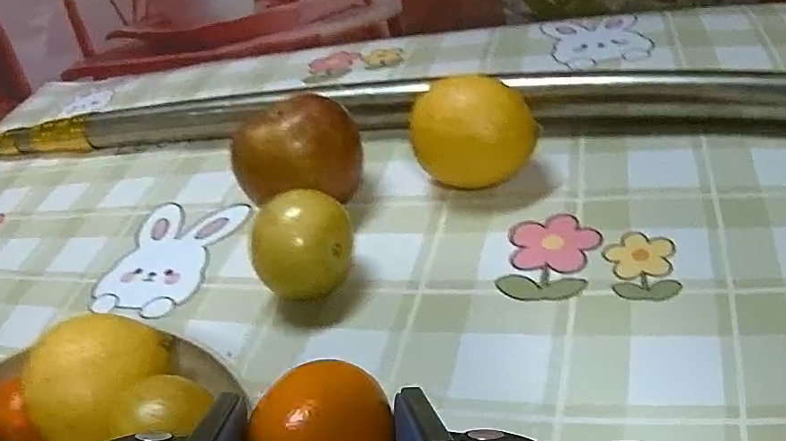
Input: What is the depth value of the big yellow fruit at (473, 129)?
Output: The depth is 0.300 m.
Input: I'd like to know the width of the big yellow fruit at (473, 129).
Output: It's about 0.061 m across.
